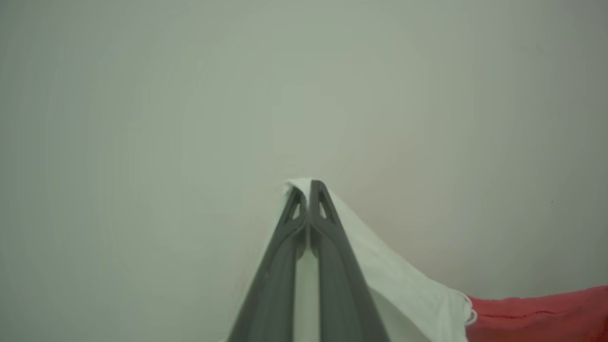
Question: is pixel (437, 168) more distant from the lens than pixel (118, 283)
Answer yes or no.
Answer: yes

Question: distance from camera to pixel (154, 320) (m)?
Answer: 0.294

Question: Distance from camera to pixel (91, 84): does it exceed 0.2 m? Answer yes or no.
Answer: yes

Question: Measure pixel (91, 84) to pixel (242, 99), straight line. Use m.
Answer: 0.173

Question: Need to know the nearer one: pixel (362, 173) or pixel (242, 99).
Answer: pixel (242, 99)

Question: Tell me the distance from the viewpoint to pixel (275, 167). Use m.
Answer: 0.326

